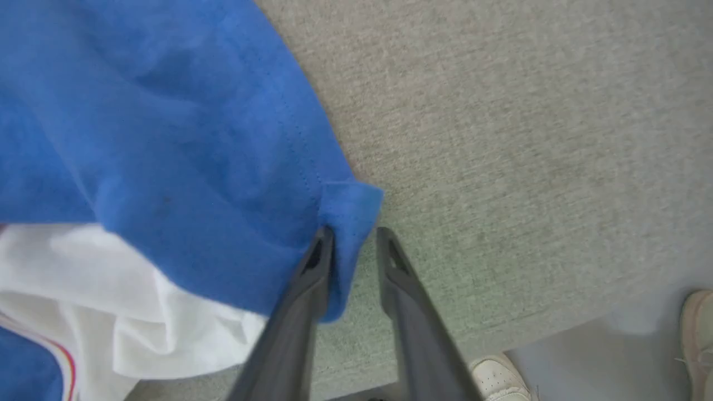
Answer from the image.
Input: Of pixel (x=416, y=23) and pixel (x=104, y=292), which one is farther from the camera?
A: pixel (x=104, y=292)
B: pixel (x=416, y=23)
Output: B
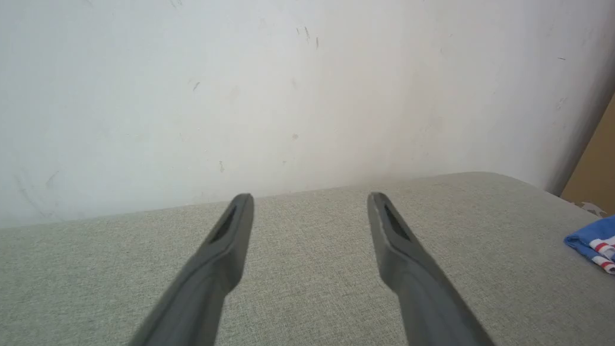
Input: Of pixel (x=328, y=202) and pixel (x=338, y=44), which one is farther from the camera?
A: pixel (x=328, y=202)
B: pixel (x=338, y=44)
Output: B
